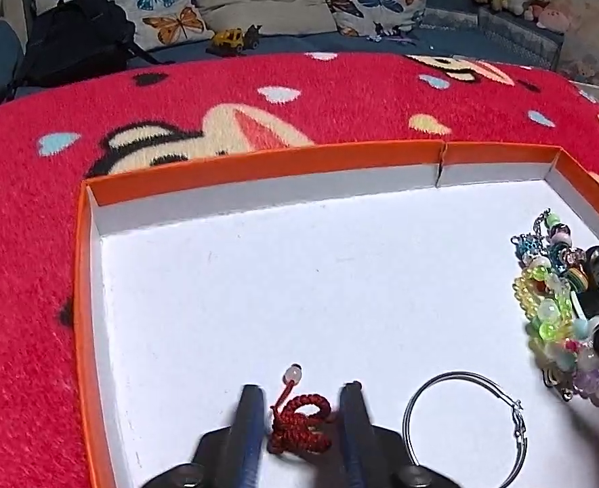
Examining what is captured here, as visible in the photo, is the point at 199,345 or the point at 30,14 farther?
the point at 30,14

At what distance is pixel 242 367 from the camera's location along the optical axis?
138 millimetres

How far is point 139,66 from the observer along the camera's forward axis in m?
1.130

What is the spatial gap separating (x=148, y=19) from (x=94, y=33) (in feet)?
0.895

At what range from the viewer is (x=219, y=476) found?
0.253 ft

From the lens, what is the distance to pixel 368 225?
0.648 ft

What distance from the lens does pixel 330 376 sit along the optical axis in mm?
139

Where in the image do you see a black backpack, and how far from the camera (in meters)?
(70, 40), 1.026 meters

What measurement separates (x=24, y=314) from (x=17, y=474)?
6.9 cm

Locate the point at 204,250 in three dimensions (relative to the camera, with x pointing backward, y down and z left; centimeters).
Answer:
(-17.4, 0.2, 4.0)

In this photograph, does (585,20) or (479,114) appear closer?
(479,114)

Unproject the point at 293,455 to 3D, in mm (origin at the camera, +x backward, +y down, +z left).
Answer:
(-118, 65, 2)

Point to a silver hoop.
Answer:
(463, 433)

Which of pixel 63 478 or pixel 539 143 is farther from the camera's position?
pixel 539 143

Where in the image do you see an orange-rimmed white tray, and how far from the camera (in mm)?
(233,169), 179 mm

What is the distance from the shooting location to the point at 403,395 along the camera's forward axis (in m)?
0.137

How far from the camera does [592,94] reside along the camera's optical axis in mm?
508

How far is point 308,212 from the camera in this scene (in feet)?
0.650

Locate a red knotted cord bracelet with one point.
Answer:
(299,422)

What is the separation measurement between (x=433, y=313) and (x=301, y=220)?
0.239 feet

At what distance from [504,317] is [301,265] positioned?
9.4 centimetres
